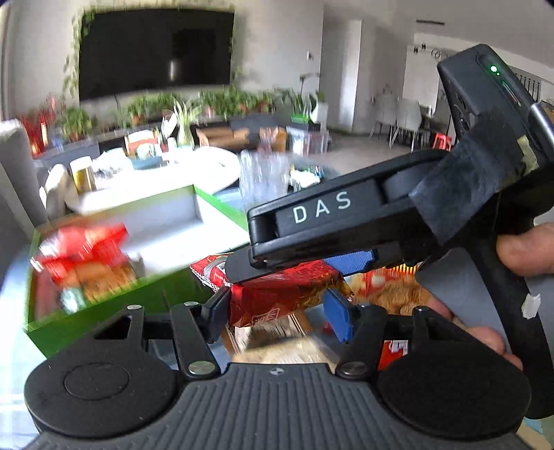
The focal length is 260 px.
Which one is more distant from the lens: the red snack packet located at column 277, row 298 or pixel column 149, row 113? Pixel column 149, row 113.
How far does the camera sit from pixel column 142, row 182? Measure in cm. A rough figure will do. 83 cm.
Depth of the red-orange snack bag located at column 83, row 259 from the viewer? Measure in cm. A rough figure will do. 22 cm.
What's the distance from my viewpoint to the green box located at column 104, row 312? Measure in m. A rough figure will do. 0.18 m.
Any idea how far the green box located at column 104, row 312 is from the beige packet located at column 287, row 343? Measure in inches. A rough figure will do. 6 in.
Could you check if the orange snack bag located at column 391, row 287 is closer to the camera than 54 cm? Yes.
